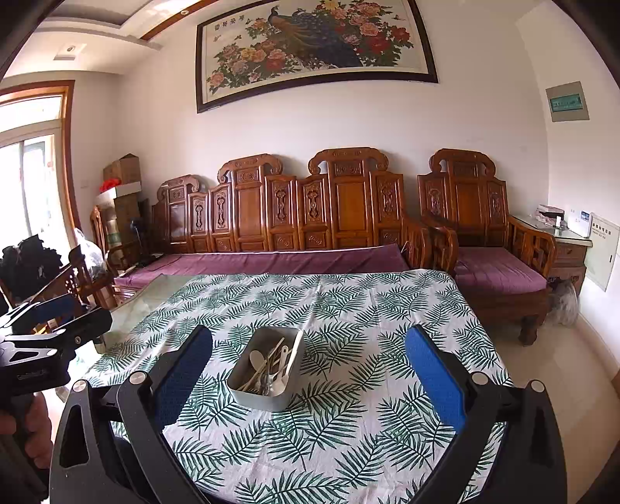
Prompt: Measure how far the surface at [411, 135] and the surface at [136, 144] are from each other. Measure in feet. No need to be exact.
Response: 8 feet.

Prompt: Quick one: depth of the surface at [411, 135]? Measure in feet. No need to be exact.
Response: 4 feet.

Prompt: If I drew a straight line from the surface at [214, 265] to the surface at [332, 418], how long would it be? Measure in feet. No need to be exact.
Response: 4 feet.

Prompt: Say whether the surface at [409, 146] sits closer to the lens than the surface at [441, 397] does.
Response: No.

Prompt: Give me the depth of the surface at [214, 265]. Measure in feet. No need to be exact.
Response: 5 feet.

Prompt: I want to know how far the surface at [136, 144] is from the camera. Measure in feet. No need to be exact.
Response: 6 feet.

